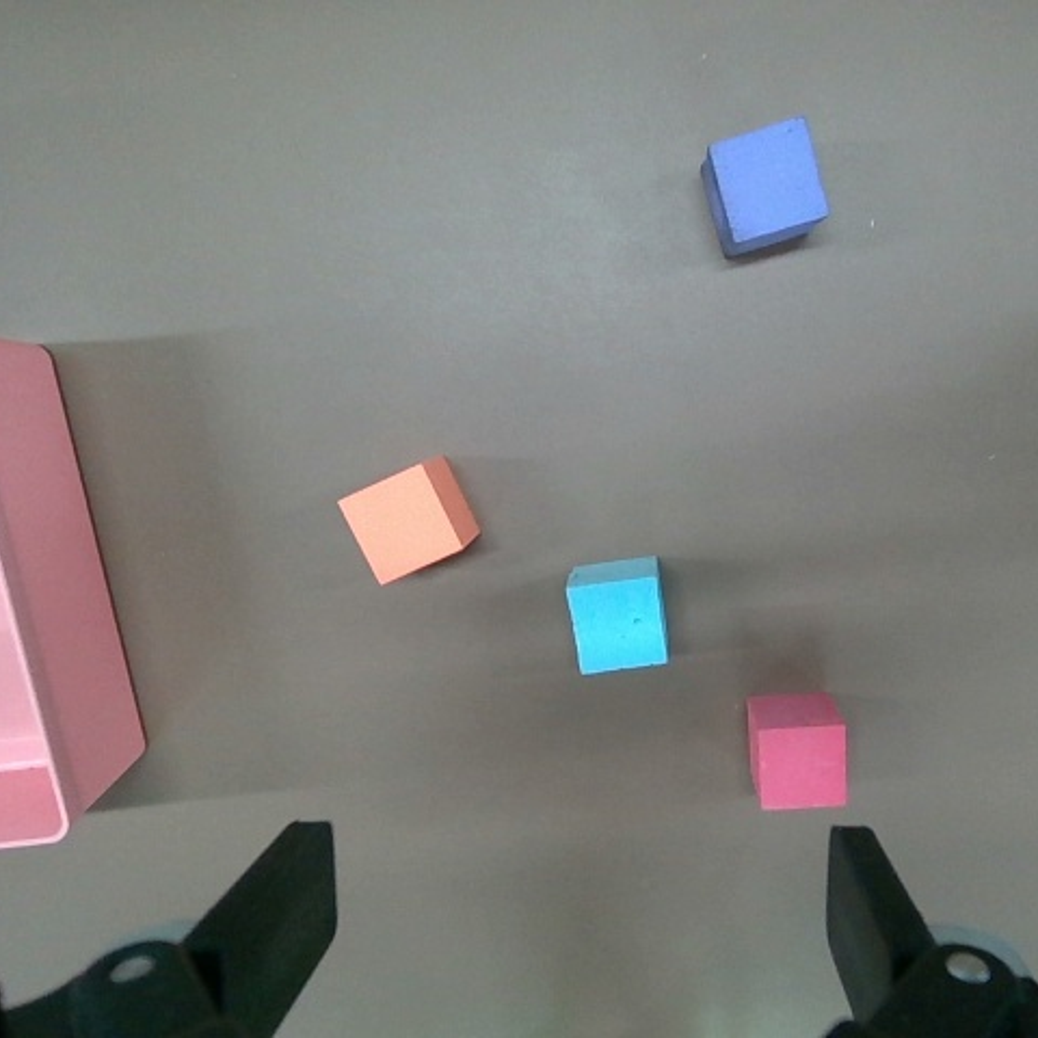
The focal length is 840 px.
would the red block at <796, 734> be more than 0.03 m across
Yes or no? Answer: yes
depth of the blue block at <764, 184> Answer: 19.4 in
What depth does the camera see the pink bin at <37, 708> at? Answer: 20.0 in
